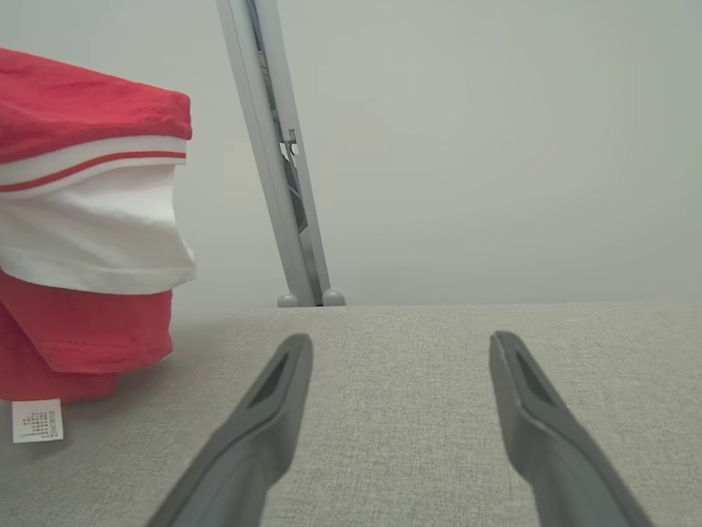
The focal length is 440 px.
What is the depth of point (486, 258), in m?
0.693
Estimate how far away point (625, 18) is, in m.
0.515
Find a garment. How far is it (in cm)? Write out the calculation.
Pixel: (46, 102)
Edges: (9, 49), (9, 400)
Size in the image = 400 − 49 = 351 px
Real size ≈ 19.8 cm
Depth = focal length × real size ÷ size in the image = 440 × 19.8 ÷ 351 = 24.8 cm
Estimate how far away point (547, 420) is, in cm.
7.8
